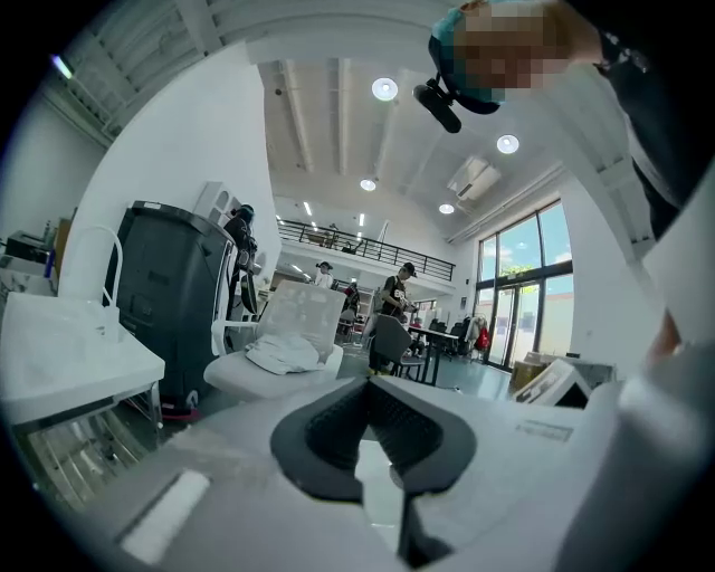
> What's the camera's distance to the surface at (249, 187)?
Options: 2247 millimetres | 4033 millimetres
2247 millimetres
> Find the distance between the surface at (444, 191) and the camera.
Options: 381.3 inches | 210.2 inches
210.2 inches
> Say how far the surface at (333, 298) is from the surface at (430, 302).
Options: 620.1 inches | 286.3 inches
286.3 inches
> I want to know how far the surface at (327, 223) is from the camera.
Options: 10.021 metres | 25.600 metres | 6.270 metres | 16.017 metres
6.270 metres
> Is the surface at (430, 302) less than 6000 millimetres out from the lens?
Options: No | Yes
No
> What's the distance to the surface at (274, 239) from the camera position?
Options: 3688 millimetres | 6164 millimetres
3688 millimetres
